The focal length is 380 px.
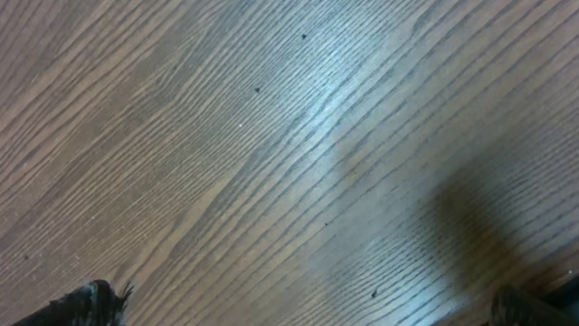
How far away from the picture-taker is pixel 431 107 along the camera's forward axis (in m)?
0.253

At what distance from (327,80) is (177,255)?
0.189m

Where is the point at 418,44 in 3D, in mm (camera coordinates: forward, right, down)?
(249, 86, -79)

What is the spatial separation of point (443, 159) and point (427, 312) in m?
0.116

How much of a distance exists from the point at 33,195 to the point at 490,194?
1.230 ft

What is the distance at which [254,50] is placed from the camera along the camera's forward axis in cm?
27.7

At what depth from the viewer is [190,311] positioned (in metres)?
0.328

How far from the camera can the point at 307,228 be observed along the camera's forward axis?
290mm

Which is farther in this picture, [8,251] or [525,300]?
[8,251]

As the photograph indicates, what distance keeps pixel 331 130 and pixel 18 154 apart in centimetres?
27.6

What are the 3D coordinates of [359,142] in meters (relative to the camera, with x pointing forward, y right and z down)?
(0.269, 0.050, -0.014)

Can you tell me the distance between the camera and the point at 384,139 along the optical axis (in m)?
0.265

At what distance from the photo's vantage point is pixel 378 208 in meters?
0.274

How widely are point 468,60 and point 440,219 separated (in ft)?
0.359

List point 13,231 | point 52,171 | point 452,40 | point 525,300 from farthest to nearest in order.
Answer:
point 13,231 → point 52,171 → point 452,40 → point 525,300

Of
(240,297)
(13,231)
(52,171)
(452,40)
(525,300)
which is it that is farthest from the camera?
(13,231)

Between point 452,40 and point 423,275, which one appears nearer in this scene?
point 452,40

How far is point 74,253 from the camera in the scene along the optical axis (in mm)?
347

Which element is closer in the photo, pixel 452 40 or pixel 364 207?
pixel 452 40

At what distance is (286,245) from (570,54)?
23.1cm

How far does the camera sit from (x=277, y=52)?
273mm

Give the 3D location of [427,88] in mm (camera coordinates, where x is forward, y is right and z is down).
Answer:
(252, 93, -50)

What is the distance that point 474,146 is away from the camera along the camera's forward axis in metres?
0.251
